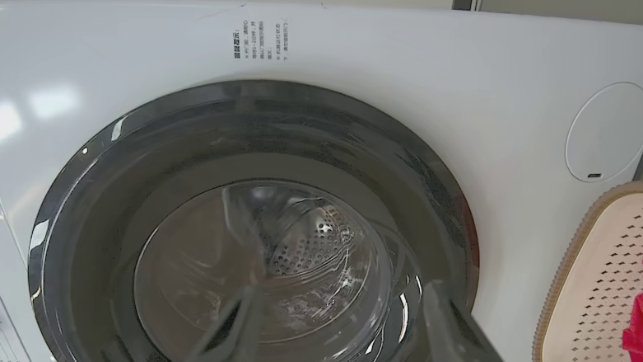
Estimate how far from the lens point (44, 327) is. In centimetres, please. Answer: About 42cm
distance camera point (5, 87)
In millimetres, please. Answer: About 361mm
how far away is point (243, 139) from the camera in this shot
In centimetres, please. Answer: About 38cm
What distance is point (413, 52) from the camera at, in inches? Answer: About 15in
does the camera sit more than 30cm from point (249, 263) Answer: Yes
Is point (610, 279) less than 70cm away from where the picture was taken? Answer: Yes
